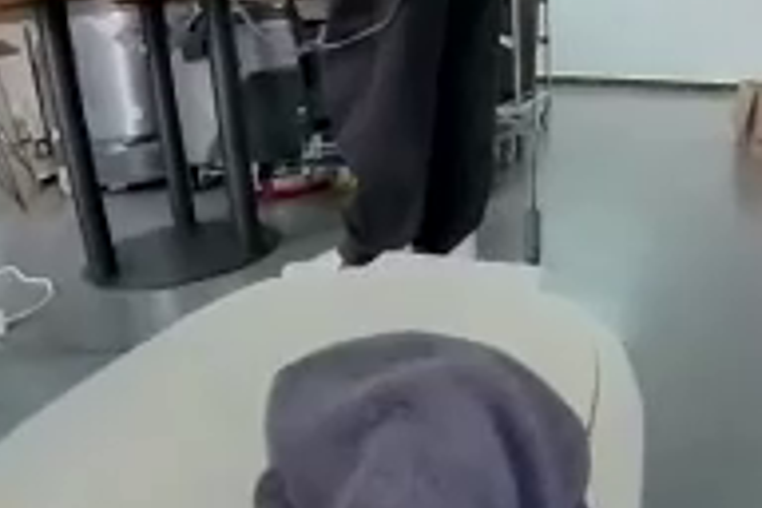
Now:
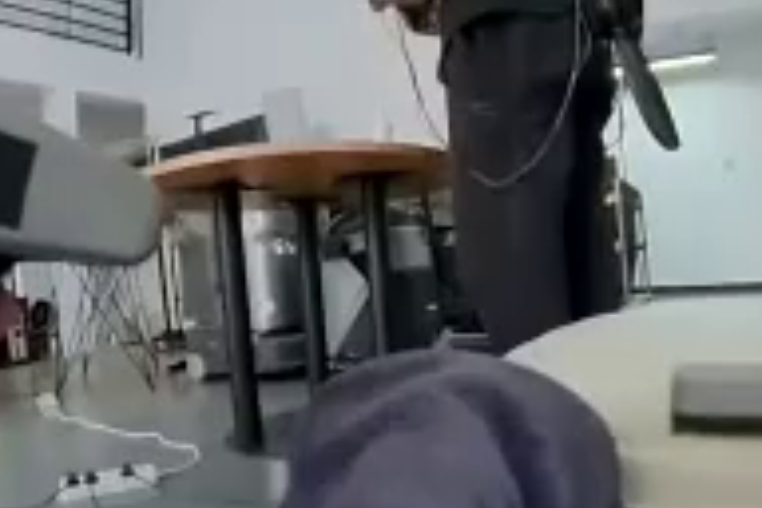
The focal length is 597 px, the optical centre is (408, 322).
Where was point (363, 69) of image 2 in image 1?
out of view
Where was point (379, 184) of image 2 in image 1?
out of view
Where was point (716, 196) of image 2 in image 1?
out of view
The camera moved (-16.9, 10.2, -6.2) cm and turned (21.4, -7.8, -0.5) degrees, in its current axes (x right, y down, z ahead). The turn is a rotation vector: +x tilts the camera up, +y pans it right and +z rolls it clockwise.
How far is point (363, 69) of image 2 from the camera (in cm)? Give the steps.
In image 1: out of view, so can't triangulate
Depth by eye ≈ 404.0 cm
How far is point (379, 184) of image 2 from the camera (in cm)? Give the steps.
In image 1: out of view, so can't triangulate
Depth by eye ≈ 160.4 cm
